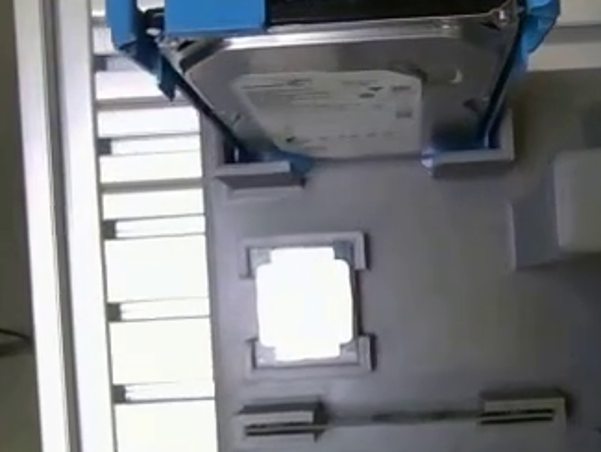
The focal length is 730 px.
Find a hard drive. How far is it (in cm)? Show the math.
Position in the image: (320, 63)
Edge pixels: (151, 69), (526, 57)
Apparent size = sqrt((526 - 151)**2 + (69 - 57)**2) = 375 px
Physical size ~ 10.9 cm
Distance from the camera = focal length * physical size / apparent size = 730 * 10.9 / 375 = 21.2 cm
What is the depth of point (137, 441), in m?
0.352
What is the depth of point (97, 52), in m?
0.351
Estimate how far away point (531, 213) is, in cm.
27.3
